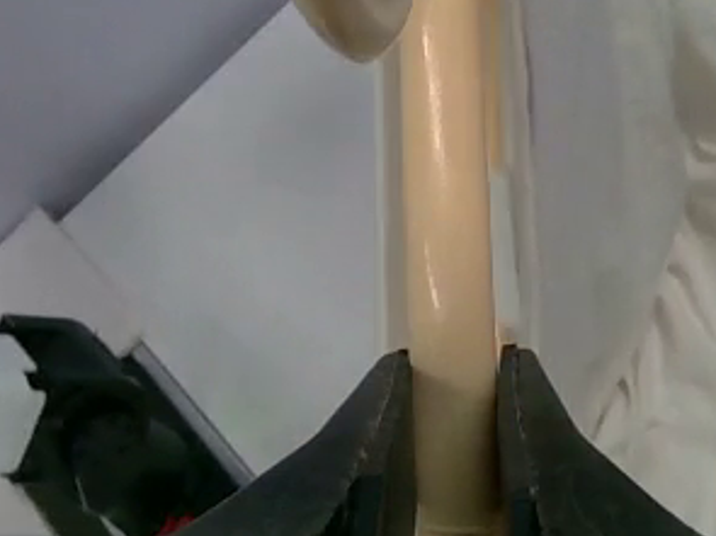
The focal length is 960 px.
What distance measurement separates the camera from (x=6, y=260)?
77.8 cm

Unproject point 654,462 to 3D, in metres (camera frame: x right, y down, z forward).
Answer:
(0.152, 0.100, 0.481)

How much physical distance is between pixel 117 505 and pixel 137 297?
19.9 centimetres

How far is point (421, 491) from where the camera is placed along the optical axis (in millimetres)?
132

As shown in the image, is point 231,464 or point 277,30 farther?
point 277,30

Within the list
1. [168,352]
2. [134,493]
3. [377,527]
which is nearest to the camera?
[377,527]

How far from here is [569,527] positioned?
79mm

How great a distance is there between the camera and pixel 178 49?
0.802 m

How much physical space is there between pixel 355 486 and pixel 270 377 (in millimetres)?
531

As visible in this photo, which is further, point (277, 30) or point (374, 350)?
point (277, 30)

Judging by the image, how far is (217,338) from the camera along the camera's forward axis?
2.140 ft

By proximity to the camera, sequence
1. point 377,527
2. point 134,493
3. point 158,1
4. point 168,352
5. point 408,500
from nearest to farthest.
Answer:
point 377,527 → point 408,500 → point 134,493 → point 168,352 → point 158,1

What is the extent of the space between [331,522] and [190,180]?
668 millimetres

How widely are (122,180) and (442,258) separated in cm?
66.6

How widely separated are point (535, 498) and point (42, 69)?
0.724 m

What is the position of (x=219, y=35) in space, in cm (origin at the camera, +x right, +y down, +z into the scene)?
(-11.3, -19.4, 81.7)

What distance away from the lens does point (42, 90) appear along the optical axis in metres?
0.755

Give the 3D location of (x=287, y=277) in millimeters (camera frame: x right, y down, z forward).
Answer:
(-45, 6, 651)

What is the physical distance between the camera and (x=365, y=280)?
62.3 cm

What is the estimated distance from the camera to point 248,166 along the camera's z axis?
716 mm

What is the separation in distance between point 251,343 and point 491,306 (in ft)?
1.688

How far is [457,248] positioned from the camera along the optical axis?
5.16 inches

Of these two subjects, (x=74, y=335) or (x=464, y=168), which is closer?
(x=464, y=168)
